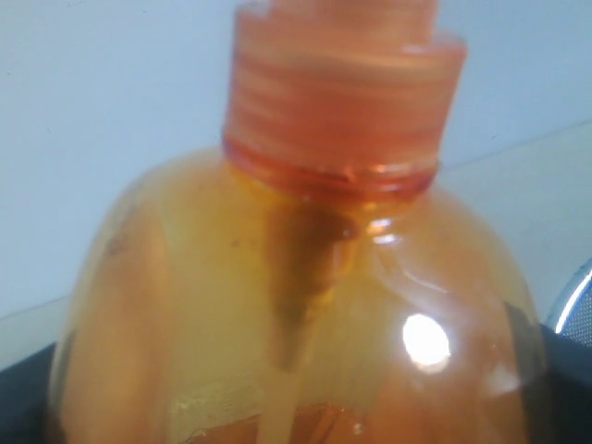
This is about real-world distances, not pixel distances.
distance from the spot at pixel <576, 255> to the spot at pixel <546, 288>?
3.4 centimetres
Judging by depth only, is the spot at pixel <50, 135> nearer to the viewer than the spot at pixel <18, 297>?
yep
Estimate depth: the spot at pixel <546, 288>.
28.8 centimetres
Find out if the spot at pixel <570, 94> is farther than 70 centimetres from the camera
nope
Judging from the image, how far is the spot at pixel <168, 73> from the spot at pixel <587, 138>?
36.1 centimetres
From the camera, how far is the spot at pixel <587, 138>?
39.4 centimetres
